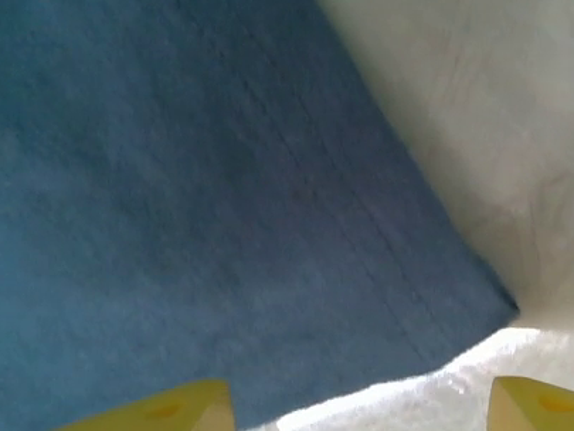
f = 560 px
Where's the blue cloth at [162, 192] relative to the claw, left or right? From the hand's current position, the blue cloth is to the left.
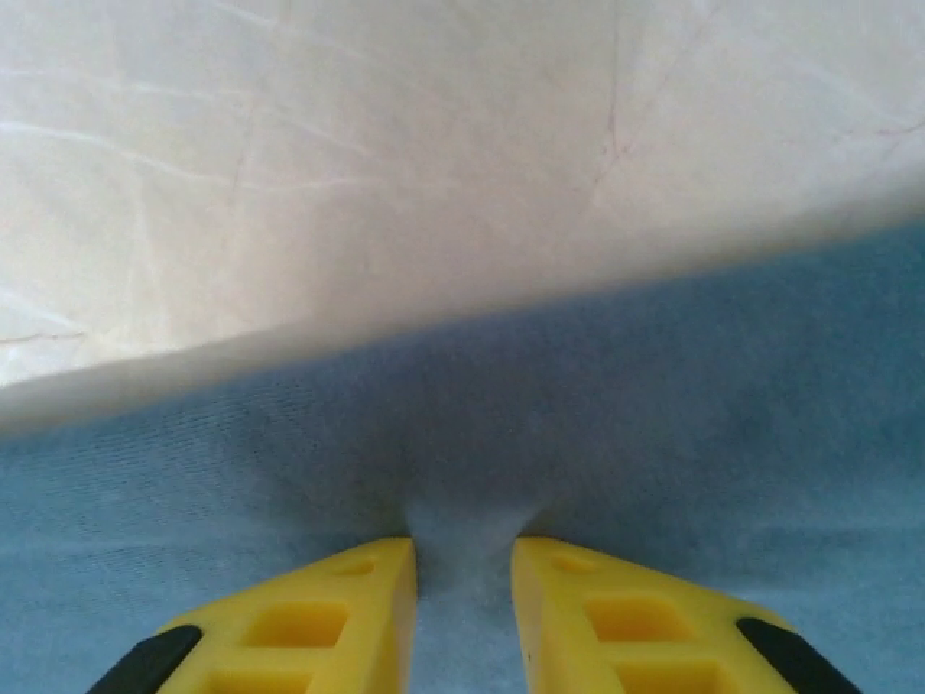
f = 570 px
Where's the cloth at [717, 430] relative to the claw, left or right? From the hand's current position, the cloth is to the right.
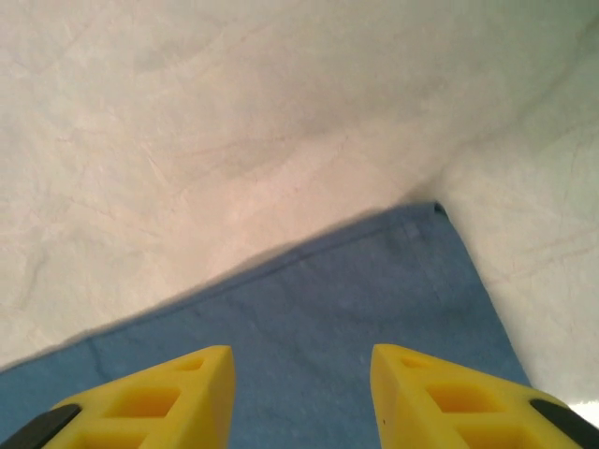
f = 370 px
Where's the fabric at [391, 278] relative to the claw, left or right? From the hand's current position, the fabric is to the right.
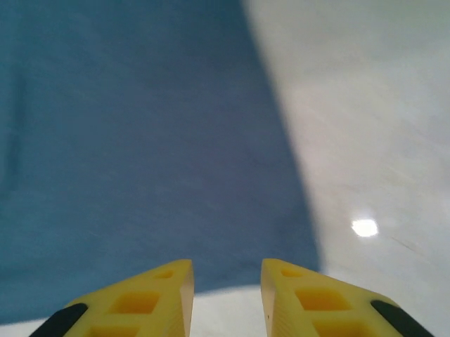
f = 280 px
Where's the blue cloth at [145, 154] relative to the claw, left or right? From the hand's current position, the blue cloth is to the left.
